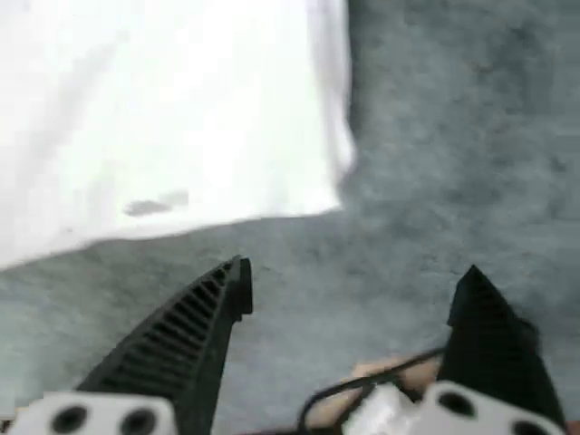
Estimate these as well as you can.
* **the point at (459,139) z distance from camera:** 15.7 centimetres.
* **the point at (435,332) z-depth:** 21.9 centimetres.
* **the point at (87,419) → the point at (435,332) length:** 19.0 centimetres.
